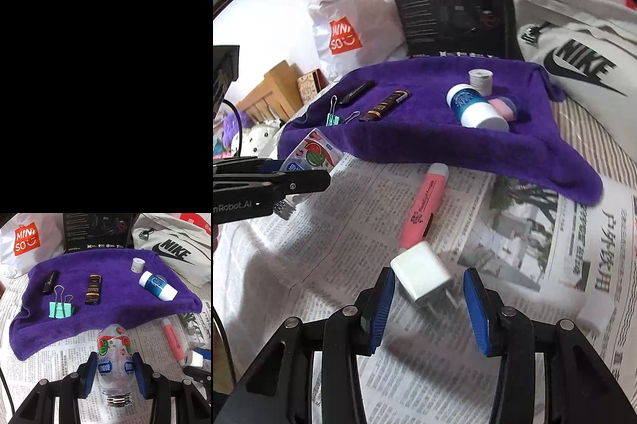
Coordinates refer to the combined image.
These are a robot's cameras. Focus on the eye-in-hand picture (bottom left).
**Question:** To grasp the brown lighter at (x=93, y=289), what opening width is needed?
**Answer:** 2.5 cm.

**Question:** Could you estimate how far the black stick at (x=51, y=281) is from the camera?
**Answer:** 18.4 cm.

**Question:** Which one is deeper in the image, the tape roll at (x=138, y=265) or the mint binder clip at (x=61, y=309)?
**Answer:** The tape roll.

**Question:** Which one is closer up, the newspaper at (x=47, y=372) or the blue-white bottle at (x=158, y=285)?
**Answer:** The newspaper.

